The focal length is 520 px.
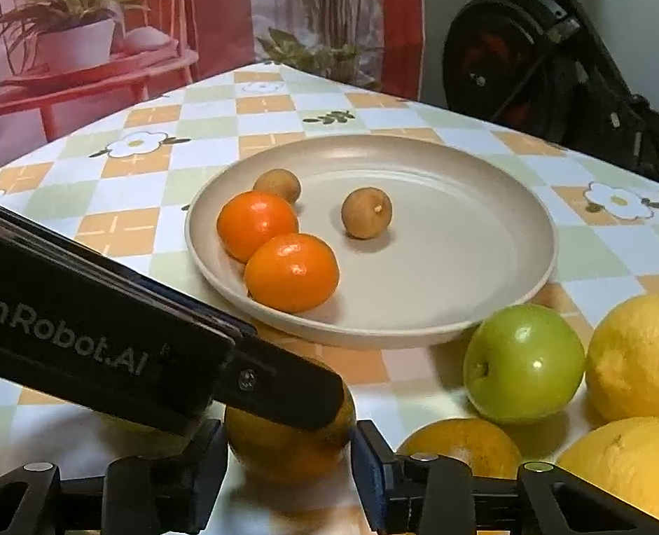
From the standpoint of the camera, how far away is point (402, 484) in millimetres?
98

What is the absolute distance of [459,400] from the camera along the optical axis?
206 millimetres

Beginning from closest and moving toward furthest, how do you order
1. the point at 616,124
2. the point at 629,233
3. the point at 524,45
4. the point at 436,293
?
the point at 436,293
the point at 629,233
the point at 616,124
the point at 524,45

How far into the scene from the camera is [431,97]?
1.513 m

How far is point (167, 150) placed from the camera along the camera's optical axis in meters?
0.412

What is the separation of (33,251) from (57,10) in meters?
0.922

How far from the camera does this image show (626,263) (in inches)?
11.23

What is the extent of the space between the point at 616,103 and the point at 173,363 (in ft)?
2.950

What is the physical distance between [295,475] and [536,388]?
0.088 metres

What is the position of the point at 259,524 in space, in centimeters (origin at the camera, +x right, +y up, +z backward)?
(-2.3, -8.7, -16.1)

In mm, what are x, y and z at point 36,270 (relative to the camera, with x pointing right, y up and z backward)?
(-41, 0, -66)

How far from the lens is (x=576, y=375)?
174 millimetres

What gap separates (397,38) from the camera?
1.063m

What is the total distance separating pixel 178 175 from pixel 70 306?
319mm

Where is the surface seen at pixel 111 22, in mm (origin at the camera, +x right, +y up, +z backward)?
(-379, 449, -806)

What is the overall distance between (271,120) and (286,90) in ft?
0.309

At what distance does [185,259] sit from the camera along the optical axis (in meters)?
0.286

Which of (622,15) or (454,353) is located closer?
(454,353)

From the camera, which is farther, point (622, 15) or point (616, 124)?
point (622, 15)

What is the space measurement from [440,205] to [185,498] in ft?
0.855

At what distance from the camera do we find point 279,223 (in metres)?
0.255

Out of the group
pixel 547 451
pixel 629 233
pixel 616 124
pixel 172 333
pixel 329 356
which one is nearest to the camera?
pixel 172 333

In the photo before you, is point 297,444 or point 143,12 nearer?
point 297,444
